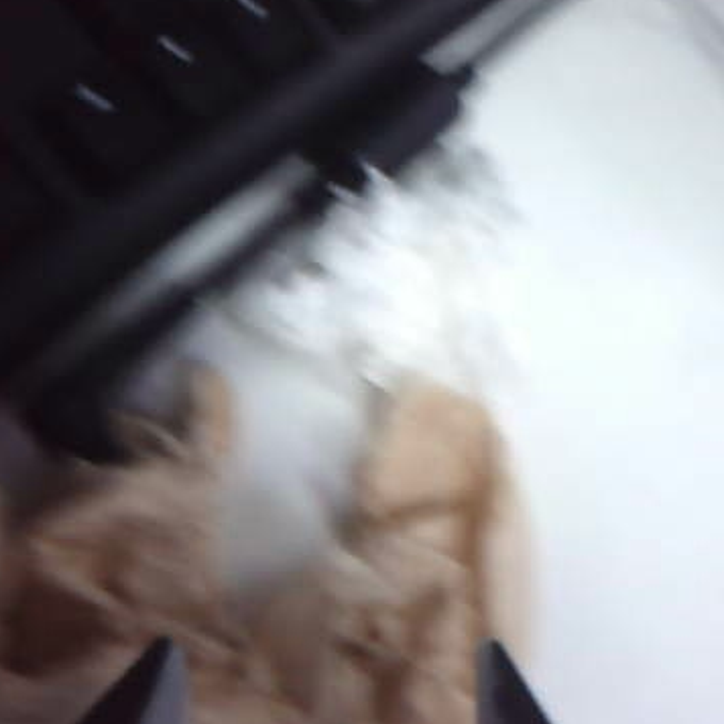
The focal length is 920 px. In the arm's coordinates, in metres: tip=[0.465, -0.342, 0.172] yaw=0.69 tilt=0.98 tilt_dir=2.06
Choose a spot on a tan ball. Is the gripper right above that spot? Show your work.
Tan ball: at (363, 586)
Where the gripper would land: (244, 672)
Offset right in the image ≈ 0.019 m
Offset up in the image ≈ 0.014 m
Image right, in the arm's axes = (cos(yaw), sin(yaw)) = (cos(0.69), sin(0.69)) = (0.771, 0.637)
Image up, in the arm's axes = (-sin(yaw), cos(yaw)) = (-0.637, 0.771)
Move = offset right × image right + offset up × image up = 0.019 × (0.771, 0.637) + 0.014 × (-0.637, 0.771) = (0.006, 0.023) m
Target = tip + move = (0.465, -0.342) + (0.006, 0.023) = (0.471, -0.319) m
Distance to move = √(0.006² + 0.023²) = 0.024 m
Lined up (within 0.02 m)? 0.024 ≥ 0.02, so no
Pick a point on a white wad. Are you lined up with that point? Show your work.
White wad: at (391, 259)
Where the gripper would land: (244, 672)
Offset right in the image ≈ 0.018 m
Offset up in the image ≈ 0.071 m
Image right, in the arm's axes = (cos(yaw), sin(yaw)) = (cos(0.69), sin(0.69)) = (0.771, 0.637)
Image up, in the arm's axes = (-sin(yaw), cos(yaw)) = (-0.637, 0.771)
Move = offset right × image right + offset up × image up = 0.018 × (0.771, 0.637) + 0.071 × (-0.637, 0.771) = (-0.031, 0.066) m
Target = tip + move = (0.465, -0.342) + (-0.031, 0.066) = (0.434, -0.276) m
Distance to move = √((-0.031)² + 0.066²) = 0.073 m
Lined up (within 0.02 m)? 0.073 ≥ 0.02, so no
